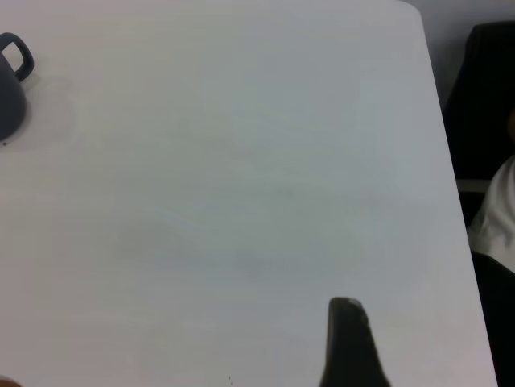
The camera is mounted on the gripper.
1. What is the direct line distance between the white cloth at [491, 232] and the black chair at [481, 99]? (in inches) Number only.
12.0
